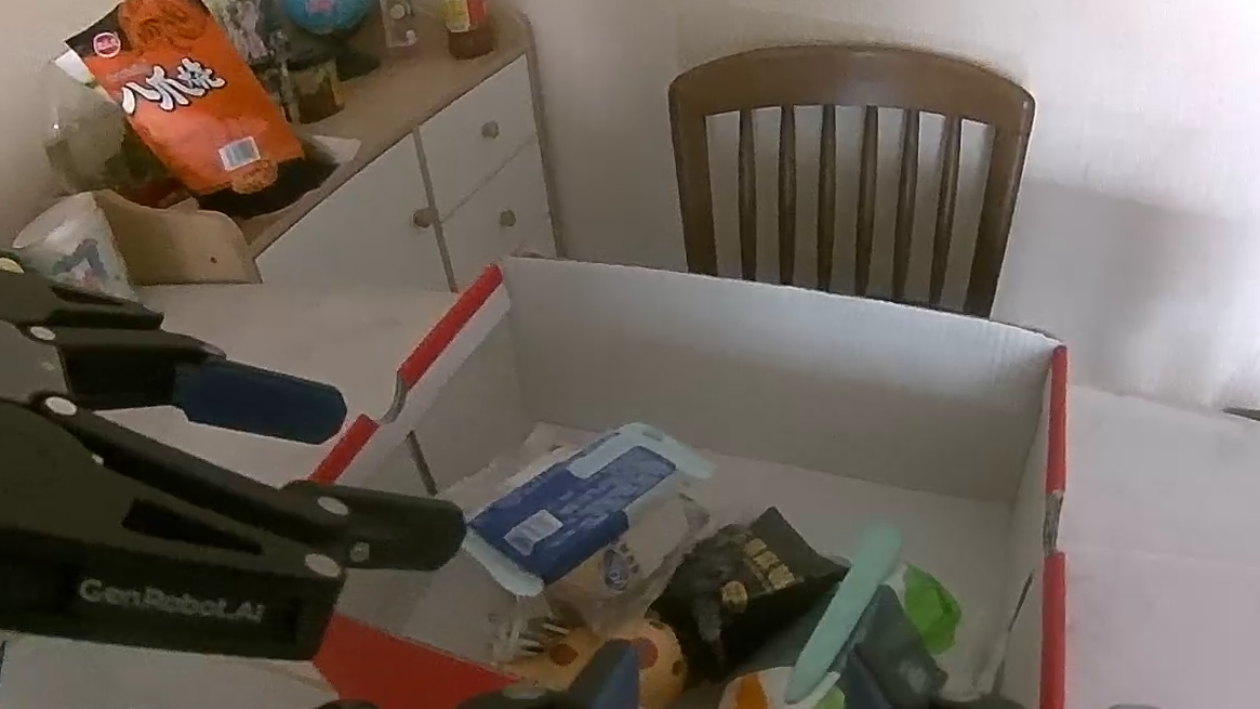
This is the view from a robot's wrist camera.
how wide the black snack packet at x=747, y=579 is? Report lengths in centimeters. about 6.3 cm
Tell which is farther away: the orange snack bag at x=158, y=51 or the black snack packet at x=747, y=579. the orange snack bag
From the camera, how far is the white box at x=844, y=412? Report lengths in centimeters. about 39.1 cm
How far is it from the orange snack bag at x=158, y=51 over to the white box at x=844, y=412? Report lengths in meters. about 0.623 m
